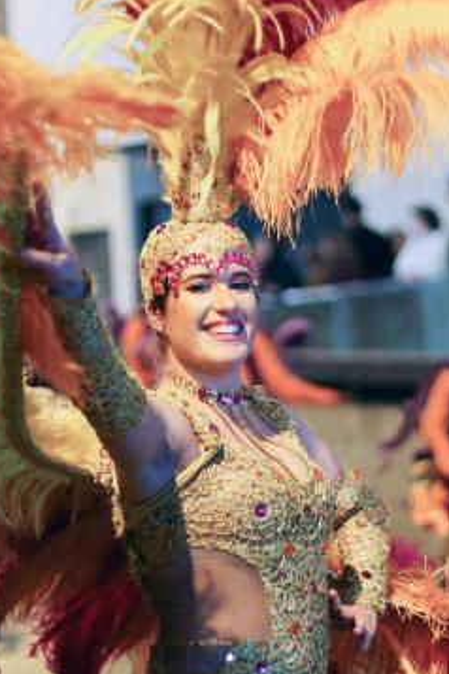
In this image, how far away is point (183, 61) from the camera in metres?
4.07

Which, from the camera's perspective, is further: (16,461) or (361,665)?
(361,665)

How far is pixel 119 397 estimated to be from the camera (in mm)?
3486

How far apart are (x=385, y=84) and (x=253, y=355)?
10468mm

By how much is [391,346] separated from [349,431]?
1.67 meters

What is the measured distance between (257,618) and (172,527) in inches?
8.9

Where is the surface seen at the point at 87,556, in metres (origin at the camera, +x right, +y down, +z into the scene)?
(-0.27, 0.43, 4.02)

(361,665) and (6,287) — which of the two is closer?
(6,287)

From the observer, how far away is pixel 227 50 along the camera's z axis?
13.4 ft

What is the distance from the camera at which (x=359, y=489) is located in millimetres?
4161

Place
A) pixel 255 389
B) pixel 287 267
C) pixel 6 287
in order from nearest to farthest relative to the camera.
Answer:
pixel 6 287
pixel 255 389
pixel 287 267

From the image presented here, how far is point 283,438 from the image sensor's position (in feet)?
12.9

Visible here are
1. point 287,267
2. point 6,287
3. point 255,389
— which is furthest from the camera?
point 287,267

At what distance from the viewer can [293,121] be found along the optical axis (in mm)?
4114

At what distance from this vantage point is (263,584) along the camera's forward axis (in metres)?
3.71

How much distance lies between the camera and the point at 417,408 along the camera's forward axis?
9.94 meters

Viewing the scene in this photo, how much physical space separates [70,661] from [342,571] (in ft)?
1.99

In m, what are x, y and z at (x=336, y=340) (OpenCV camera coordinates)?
(0.96, 0.03, 17.52)

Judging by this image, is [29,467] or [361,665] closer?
[29,467]

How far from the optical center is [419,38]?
163 inches

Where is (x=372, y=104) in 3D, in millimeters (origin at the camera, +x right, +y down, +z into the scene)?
(294, -461, 4102)

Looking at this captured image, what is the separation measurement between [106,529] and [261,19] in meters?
1.06

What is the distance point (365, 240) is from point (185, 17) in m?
13.1
